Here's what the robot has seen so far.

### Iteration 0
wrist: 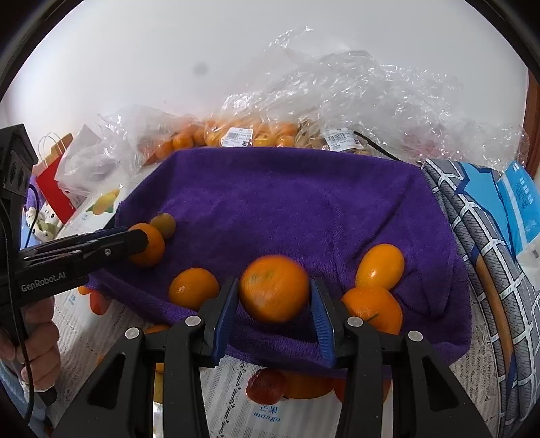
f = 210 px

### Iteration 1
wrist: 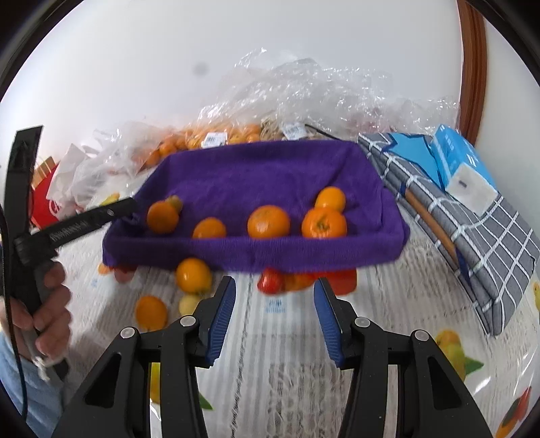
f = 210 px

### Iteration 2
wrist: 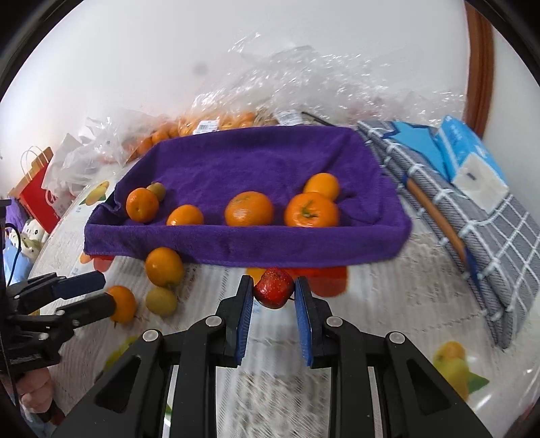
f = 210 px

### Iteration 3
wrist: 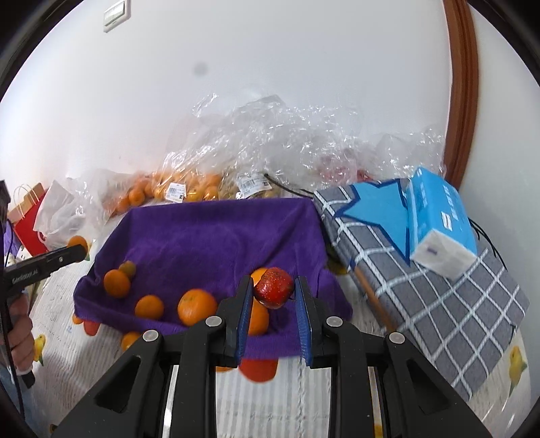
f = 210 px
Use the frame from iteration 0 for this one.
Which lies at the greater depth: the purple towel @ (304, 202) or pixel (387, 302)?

The purple towel @ (304, 202).

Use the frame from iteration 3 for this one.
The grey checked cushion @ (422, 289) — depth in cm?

17.1 centimetres.

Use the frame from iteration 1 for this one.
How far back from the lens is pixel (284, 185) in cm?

27.7 centimetres.

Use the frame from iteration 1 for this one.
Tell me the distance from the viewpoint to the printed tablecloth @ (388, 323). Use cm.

14.4 centimetres.

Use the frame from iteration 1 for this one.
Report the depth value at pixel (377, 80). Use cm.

33.2 centimetres.

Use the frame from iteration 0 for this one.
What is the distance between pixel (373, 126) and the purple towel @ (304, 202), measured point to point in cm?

16.8 centimetres.

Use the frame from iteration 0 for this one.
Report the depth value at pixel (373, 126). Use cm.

24.6 centimetres.

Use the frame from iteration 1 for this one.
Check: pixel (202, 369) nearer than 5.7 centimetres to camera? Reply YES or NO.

NO.

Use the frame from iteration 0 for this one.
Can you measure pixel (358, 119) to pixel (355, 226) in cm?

18.6 centimetres.

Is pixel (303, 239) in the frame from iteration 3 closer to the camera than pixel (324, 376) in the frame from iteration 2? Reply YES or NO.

NO.

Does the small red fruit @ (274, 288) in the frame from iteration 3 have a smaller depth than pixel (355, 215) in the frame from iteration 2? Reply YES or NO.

YES.

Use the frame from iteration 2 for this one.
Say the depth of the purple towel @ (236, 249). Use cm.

15.6 centimetres.

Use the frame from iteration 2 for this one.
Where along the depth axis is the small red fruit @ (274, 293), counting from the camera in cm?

11.1 centimetres.

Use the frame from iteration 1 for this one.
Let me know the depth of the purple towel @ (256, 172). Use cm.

30.9 centimetres.

